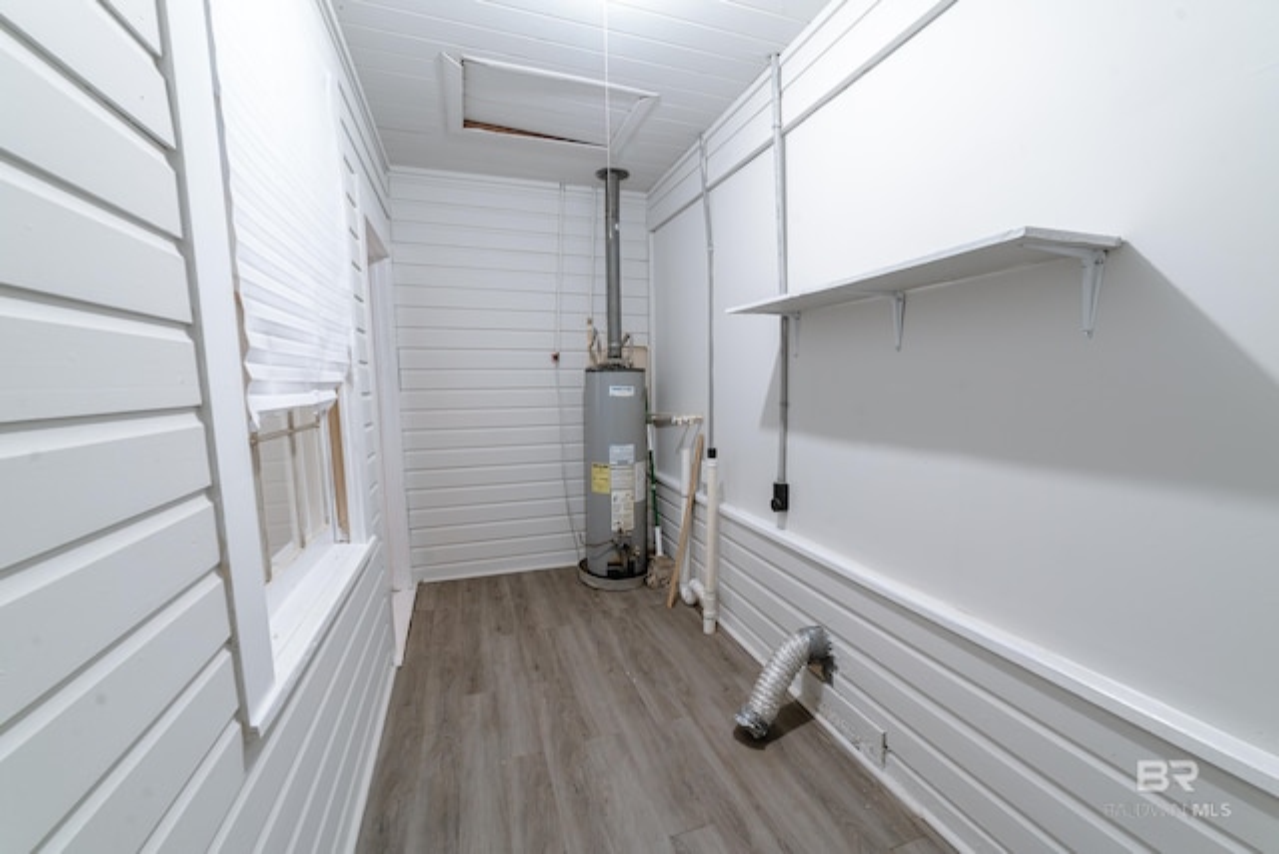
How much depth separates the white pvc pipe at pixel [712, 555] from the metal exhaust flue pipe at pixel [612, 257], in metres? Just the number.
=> 0.51
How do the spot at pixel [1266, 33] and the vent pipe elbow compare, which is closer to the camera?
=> spot at pixel [1266, 33]
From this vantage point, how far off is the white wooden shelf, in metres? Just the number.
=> 1.65
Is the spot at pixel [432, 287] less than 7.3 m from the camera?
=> Yep.
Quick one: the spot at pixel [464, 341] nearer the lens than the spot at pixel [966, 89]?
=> Nope.
